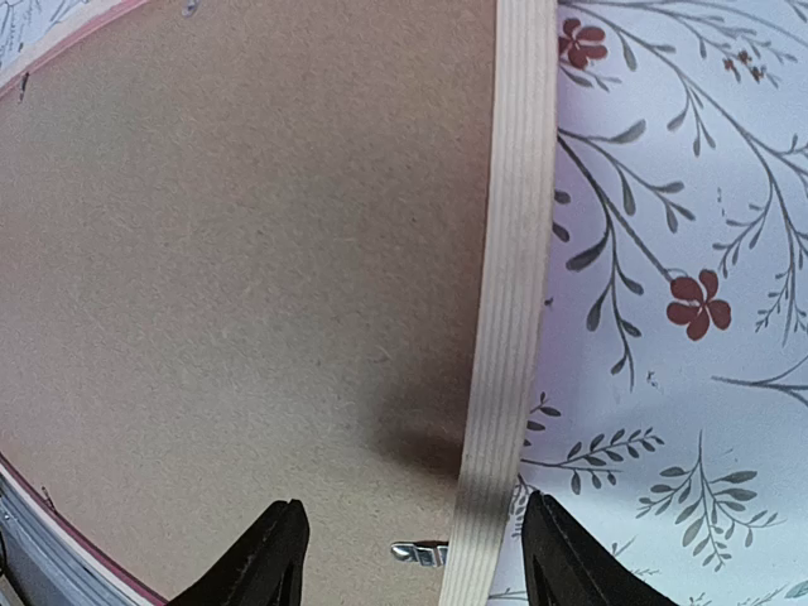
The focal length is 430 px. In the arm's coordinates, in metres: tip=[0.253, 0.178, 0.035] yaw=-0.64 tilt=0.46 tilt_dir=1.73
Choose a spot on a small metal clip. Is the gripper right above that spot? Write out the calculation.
Small metal clip: pixel (431, 554)
Where the gripper would land: (436, 480)
Error right in the picture ≈ -0.001 m
Error up in the picture ≈ -0.029 m
Picture right, in the arm's axes = (cos(yaw), sin(yaw)) = (cos(-0.64), sin(-0.64)) = (0.802, -0.597)
Picture up, in the arm's axes = (-sin(yaw), cos(yaw)) = (0.597, 0.802)
Move = error right * picture right + error up * picture up = -0.001 * (0.802, -0.597) + (-0.029) * (0.597, 0.802) = (-0.018, -0.023) m
New position = tip + move = (0.253, 0.178) + (-0.018, -0.023) = (0.235, 0.155) m
Distance to move = sqrt((-0.018)^2 + (-0.023)^2) = 0.029 m
Lined up (within 0.02 m)? 0.029 >= 0.02, so no
